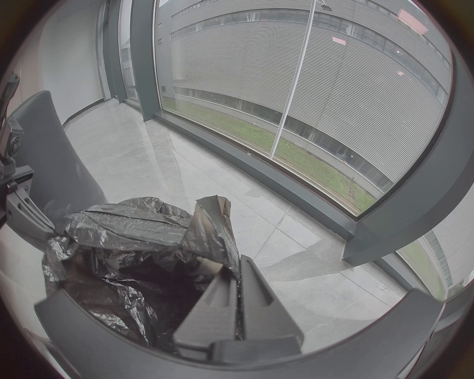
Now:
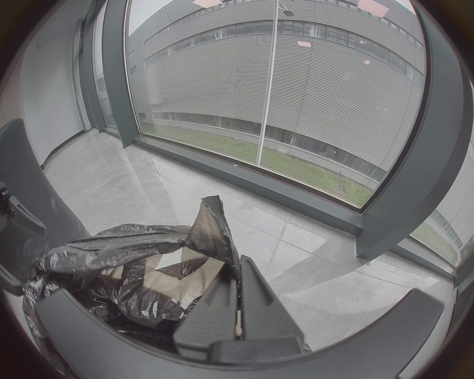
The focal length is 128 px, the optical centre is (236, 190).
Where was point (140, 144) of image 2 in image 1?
[160, 120]
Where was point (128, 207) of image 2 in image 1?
[146, 178]
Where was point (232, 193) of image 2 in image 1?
[242, 178]
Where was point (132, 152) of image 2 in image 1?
[152, 127]
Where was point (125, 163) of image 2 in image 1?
[144, 136]
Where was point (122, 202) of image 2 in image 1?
[141, 173]
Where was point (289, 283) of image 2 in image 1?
[276, 266]
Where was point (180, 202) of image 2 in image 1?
[194, 180]
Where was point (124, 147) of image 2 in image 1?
[144, 121]
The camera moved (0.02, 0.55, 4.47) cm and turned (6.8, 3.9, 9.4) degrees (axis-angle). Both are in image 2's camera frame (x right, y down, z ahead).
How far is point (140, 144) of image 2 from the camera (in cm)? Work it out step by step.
Match in image 1: (160, 120)
Lens distortion: too large to triangulate
Depth ≈ 71.0 cm
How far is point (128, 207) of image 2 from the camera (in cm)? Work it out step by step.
Match in image 1: (146, 178)
Lens distortion: too large to triangulate
Depth ≈ 37.4 cm
